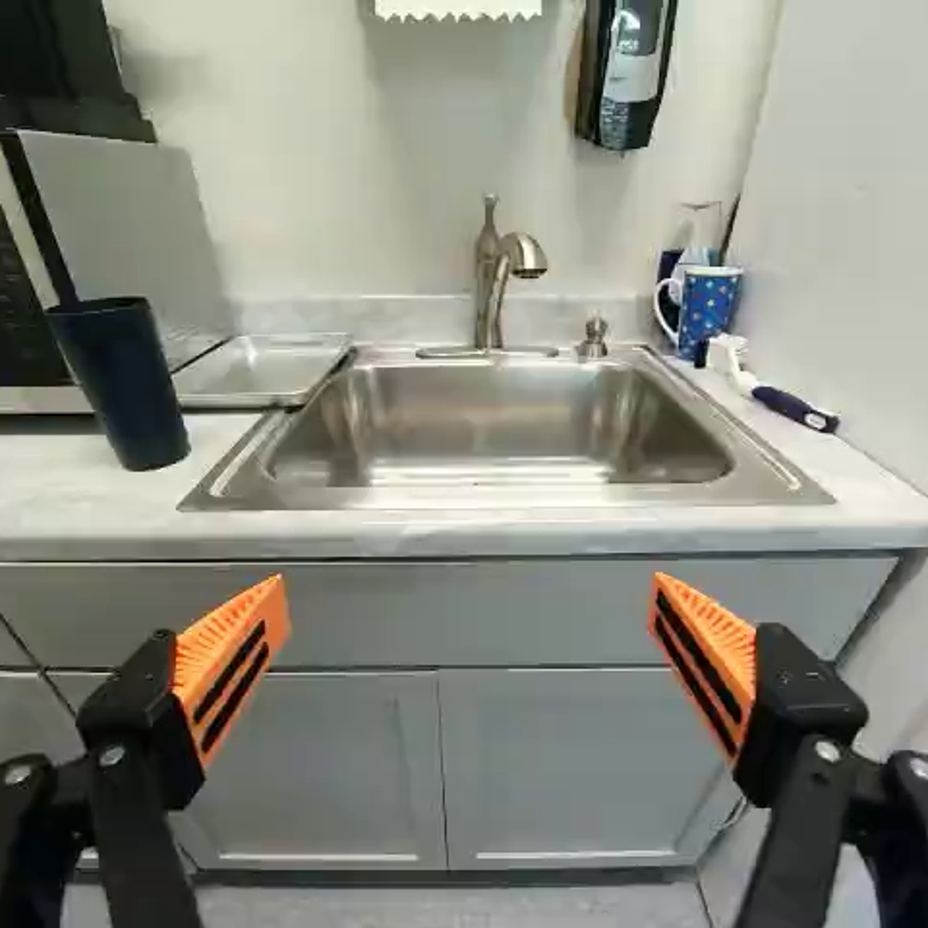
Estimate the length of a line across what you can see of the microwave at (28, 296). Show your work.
Actual span: about 30.5 cm
Edges: (25, 133), (31, 411)
Apparent span = sqrt((31 - 25)^2 + (411 - 133)^2) = 278 px
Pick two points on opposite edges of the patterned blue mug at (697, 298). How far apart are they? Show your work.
Actual span: about 10.3 cm
Edges: (683, 282), (724, 329)
Apparent span = sqrt((724 - 683)^2 + (329 - 282)^2) = 62 px
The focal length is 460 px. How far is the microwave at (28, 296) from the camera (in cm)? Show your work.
Distance from the camera = focal length * actual span / apparent span = 460 * 30.5 / 278 = 50.5 cm
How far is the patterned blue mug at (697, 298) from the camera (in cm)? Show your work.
Distance from the camera = focal length * actual span / apparent span = 460 * 10.3 / 62 = 76.4 cm
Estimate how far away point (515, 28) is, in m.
0.70
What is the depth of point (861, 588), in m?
0.47
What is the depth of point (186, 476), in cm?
50.4
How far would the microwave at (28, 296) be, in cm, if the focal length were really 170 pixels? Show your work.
Distance from the camera = focal length * actual span / apparent span = 170 * 30.5 / 278 = 18.7 cm
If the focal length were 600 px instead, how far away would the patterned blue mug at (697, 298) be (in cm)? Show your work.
Distance from the camera = focal length * actual span / apparent span = 600 * 10.3 / 62 = 99.7 cm
